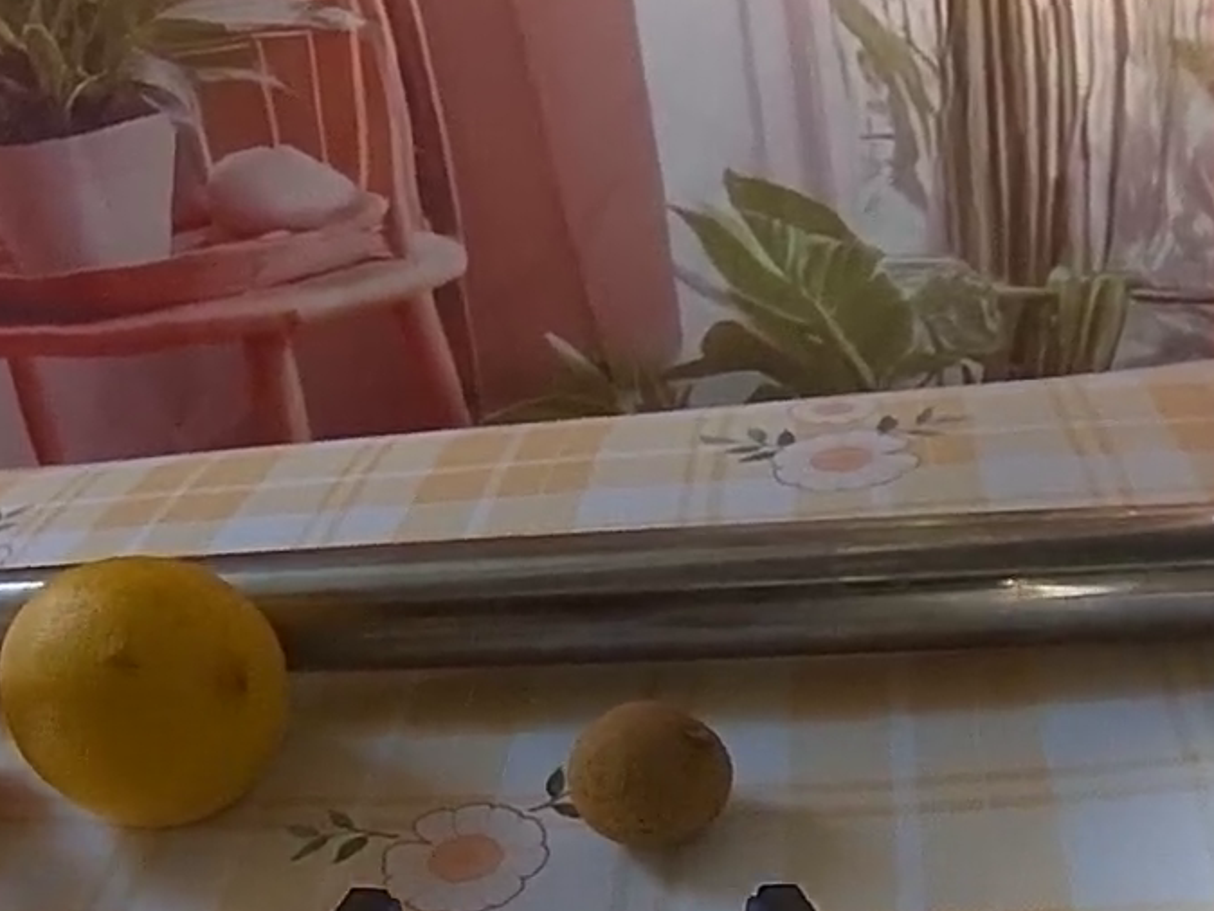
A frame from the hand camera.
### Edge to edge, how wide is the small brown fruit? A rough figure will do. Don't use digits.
Three centimetres

